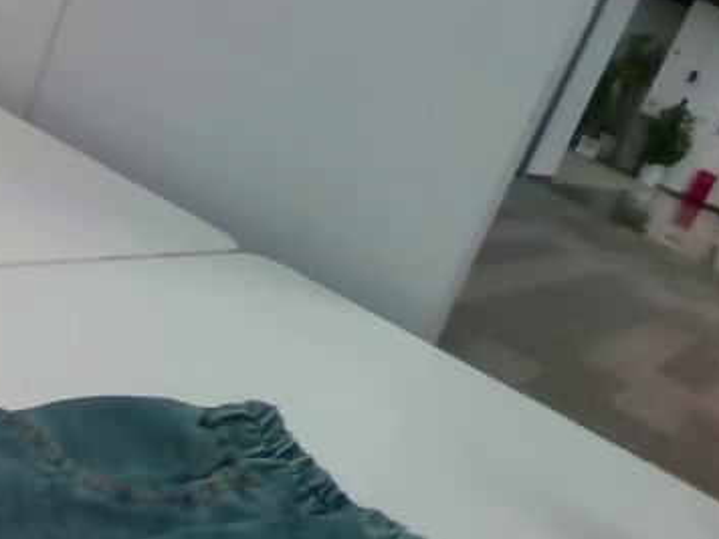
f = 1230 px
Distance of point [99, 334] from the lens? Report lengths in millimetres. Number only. 583
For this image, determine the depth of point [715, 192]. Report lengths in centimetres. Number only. 540.5
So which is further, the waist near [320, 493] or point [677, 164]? point [677, 164]
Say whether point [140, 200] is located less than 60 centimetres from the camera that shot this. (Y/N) N
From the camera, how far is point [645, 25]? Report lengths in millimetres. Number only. 5456
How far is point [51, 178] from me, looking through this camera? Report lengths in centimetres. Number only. 81.3
